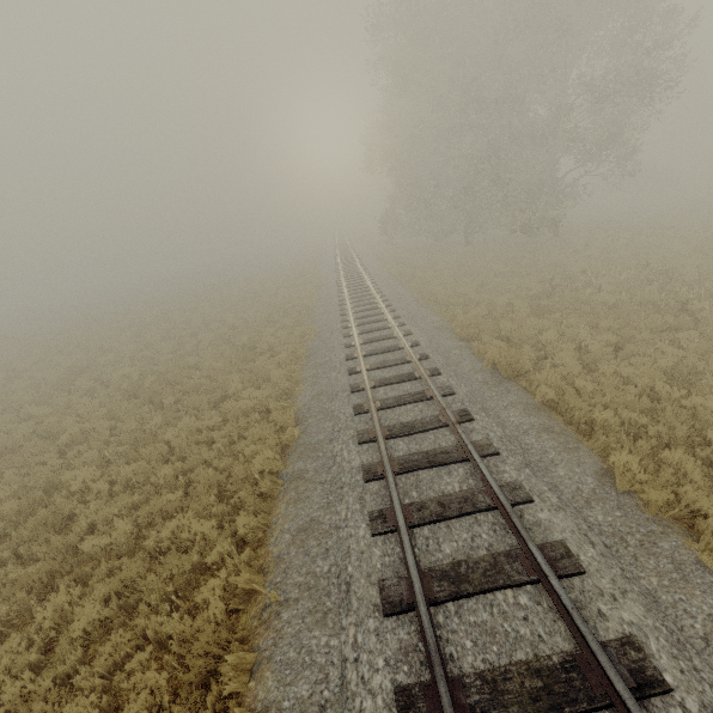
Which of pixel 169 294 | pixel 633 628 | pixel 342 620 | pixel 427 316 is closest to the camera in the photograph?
pixel 633 628

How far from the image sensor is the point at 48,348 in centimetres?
2567

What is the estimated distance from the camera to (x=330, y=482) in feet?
24.0

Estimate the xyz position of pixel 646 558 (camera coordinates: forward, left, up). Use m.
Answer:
(4.80, -3.65, -2.54)

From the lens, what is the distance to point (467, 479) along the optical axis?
6476 millimetres

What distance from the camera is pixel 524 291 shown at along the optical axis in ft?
55.4

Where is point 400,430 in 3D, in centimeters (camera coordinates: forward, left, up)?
(813, -93, -156)

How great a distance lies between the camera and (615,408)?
7.94 meters

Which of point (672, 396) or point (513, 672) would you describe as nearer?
point (513, 672)

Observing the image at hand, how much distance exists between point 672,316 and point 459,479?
1003 cm

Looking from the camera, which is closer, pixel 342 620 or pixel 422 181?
pixel 342 620

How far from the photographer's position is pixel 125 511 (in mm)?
8142

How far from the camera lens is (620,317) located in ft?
41.4

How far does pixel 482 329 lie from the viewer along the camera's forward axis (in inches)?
539

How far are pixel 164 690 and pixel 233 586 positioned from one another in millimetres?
1443

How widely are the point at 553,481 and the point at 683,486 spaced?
1966mm

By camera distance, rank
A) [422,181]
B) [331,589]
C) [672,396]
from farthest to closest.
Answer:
[422,181]
[672,396]
[331,589]

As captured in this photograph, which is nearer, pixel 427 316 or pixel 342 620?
pixel 342 620

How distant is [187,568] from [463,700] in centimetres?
452

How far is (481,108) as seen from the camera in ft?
76.5
